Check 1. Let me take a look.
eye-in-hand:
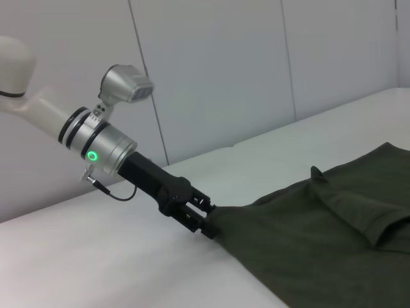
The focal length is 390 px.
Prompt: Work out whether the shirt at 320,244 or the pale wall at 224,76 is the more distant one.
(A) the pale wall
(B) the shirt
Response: (A) the pale wall

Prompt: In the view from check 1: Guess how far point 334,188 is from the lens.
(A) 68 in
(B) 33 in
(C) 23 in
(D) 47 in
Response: (C) 23 in

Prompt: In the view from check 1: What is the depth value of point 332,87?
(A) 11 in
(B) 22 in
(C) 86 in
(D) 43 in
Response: (D) 43 in

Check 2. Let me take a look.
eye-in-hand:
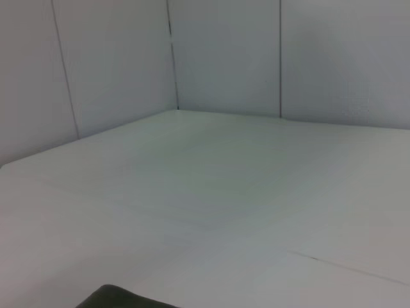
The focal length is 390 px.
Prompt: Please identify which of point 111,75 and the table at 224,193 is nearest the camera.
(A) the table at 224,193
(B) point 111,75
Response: (A) the table at 224,193

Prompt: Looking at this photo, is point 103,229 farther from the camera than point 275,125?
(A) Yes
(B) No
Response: (B) No

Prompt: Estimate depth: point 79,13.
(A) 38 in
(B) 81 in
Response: (A) 38 in

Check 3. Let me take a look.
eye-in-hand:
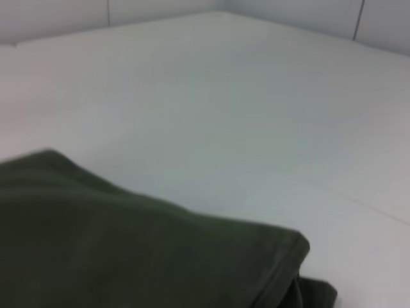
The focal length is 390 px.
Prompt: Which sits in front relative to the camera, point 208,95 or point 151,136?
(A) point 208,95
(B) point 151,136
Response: (B) point 151,136

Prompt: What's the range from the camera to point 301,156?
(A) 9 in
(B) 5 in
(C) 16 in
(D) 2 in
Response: (C) 16 in

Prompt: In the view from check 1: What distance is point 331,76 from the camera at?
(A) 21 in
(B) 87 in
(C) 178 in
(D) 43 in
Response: (D) 43 in

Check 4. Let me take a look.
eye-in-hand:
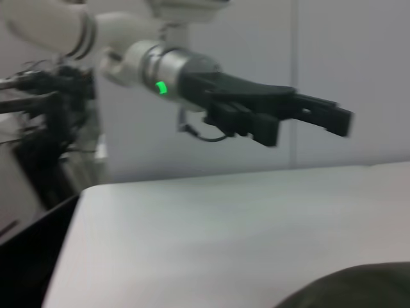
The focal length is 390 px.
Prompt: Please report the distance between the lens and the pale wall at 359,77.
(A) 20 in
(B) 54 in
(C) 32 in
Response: (C) 32 in

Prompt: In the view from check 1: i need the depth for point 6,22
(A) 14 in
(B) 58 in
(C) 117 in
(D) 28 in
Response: (D) 28 in

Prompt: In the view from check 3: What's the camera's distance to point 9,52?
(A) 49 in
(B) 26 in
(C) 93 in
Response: (B) 26 in

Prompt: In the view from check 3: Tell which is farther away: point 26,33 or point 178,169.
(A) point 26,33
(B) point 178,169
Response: (A) point 26,33

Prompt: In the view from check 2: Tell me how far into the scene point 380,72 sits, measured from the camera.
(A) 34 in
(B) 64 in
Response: (A) 34 in

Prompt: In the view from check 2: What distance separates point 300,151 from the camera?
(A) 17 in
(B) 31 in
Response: (B) 31 in

